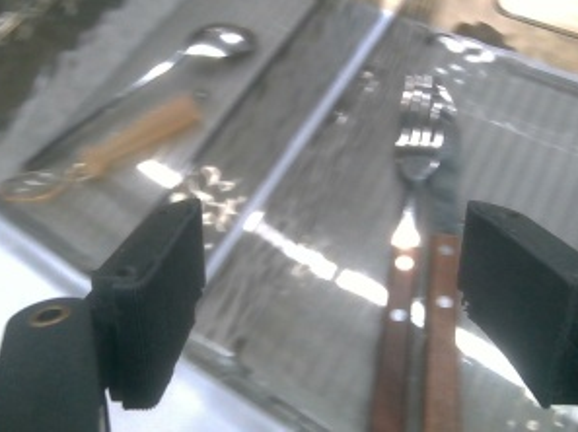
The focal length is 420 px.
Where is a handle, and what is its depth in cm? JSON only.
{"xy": [174, 115], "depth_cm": 26.9}
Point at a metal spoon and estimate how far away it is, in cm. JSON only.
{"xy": [220, 39], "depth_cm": 31.2}
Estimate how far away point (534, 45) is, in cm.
27.1
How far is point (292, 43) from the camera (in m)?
0.21
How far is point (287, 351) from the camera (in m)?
0.22
